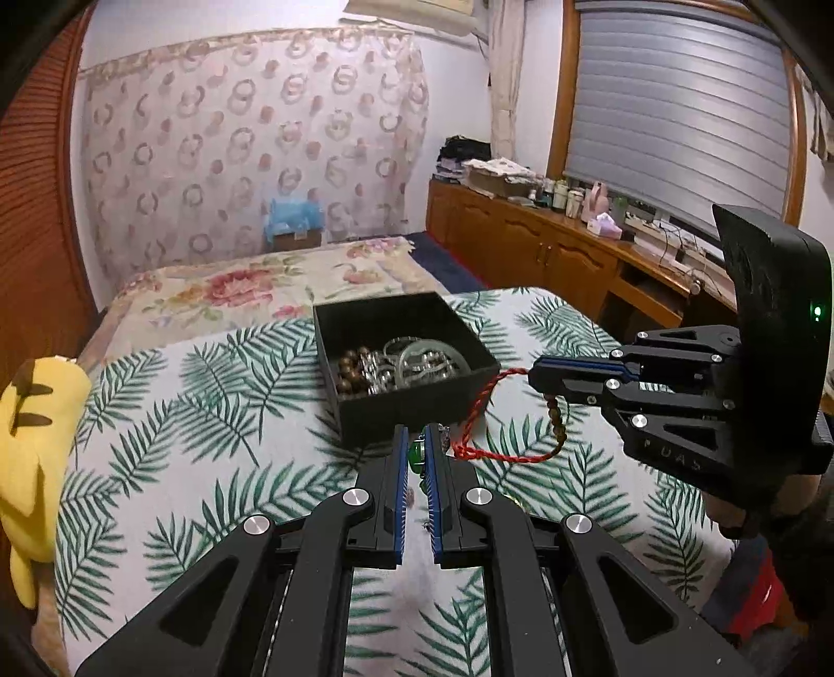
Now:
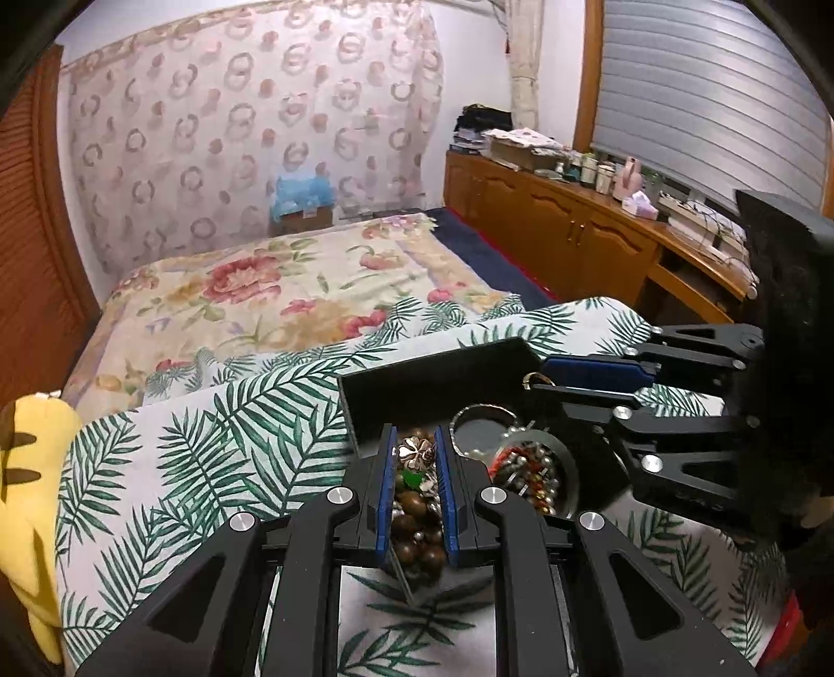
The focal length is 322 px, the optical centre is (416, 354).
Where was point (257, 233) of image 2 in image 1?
[249, 251]
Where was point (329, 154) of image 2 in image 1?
[320, 181]
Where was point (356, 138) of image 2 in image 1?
[345, 166]
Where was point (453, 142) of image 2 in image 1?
[436, 172]
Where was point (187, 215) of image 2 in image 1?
[187, 230]
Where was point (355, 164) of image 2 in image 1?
[344, 191]
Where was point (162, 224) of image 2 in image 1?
[163, 236]
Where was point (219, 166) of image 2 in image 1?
[218, 186]
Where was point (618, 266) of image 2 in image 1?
[582, 283]
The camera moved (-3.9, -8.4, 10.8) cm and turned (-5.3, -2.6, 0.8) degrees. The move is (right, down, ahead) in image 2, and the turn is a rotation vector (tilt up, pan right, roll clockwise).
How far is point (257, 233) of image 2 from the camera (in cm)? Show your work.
Same point in image 1: (249, 251)
Lens distortion: too large to triangulate
Depth ≈ 168.4 cm
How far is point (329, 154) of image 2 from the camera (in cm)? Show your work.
Same point in image 1: (320, 181)
Lens distortion: too large to triangulate
Depth ≈ 159.5 cm
